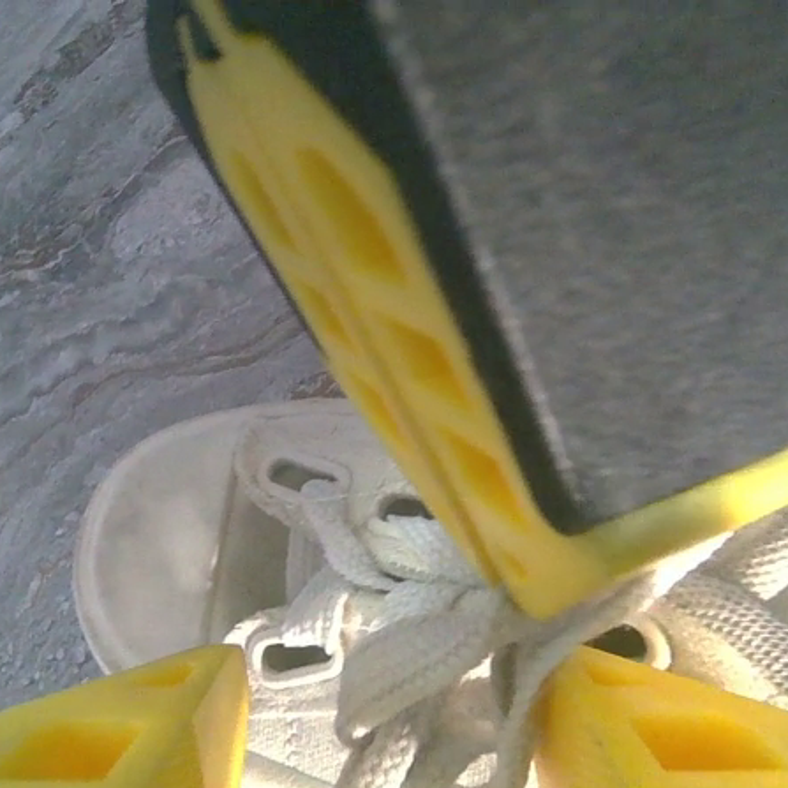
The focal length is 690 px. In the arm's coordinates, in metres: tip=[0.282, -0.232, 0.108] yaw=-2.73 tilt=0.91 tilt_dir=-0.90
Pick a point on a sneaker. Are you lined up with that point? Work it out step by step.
Sneaker: pixel (265, 529)
Where the gripper would land if lowered straight down: (386, 684)
Offset right in the image ≈ -0.040 m
Offset up in the image ≈ 0.035 m
Image right, in the arm's axes = (cos(yaw), sin(yaw)) = (cos(-2.73), sin(-2.73)) = (-0.916, -0.400)
Image up, in the arm's axes = (-sin(yaw), cos(yaw)) = (0.400, -0.916)
Move = offset right · image right + offset up · image up = -0.040 · (-0.916, -0.400) + 0.035 · (0.400, -0.916) = (0.051, -0.016) m
Goal = tip + move = (0.282, -0.232) + (0.051, -0.016) = (0.333, -0.248) m
Distance to move = √(0.051² + (-0.016)²) = 0.053 m
Lined up (within 0.02 m)? 0.053 ≥ 0.02, so no
